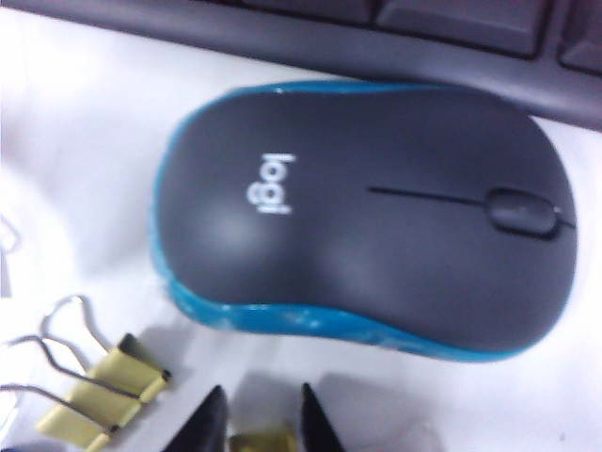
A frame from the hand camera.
1. Because of the keyboard seen at [531, 52], which side of the frame is the risky lane, right or left?
right
2. Is the keyboard seen at [531, 52] most distant from the right or left edge of the photo?
left
